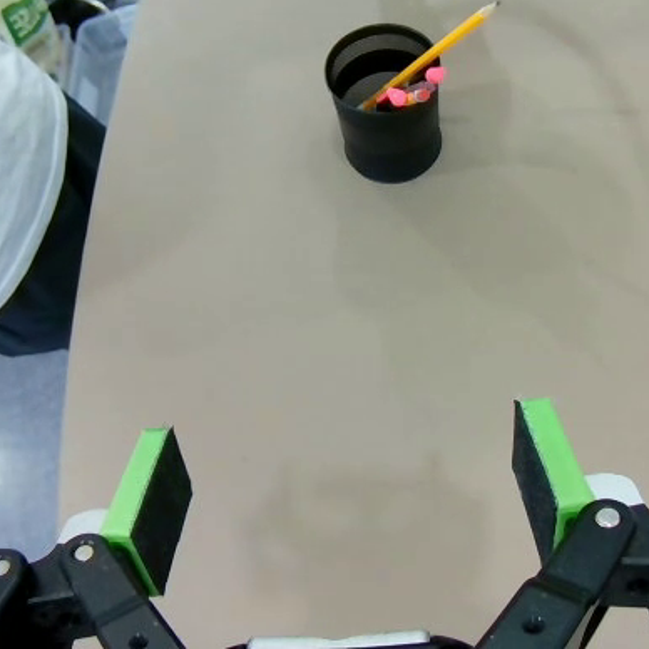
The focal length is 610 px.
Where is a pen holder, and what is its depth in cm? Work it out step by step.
Position in the image: (390, 146)
Opposite edges: (372, 25), (399, 181)
Size in the image = √((399 - 372)² + (181 - 25)²) = 158 px
Physical size ≈ 12.6 cm
Distance = focal length · physical size / size in the image = 610 · 12.6 / 158 = 48.6 cm
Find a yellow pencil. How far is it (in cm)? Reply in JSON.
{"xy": [400, 79], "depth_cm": 38.3}
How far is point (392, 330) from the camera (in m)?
0.450
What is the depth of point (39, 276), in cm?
71.1
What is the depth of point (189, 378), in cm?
46.1
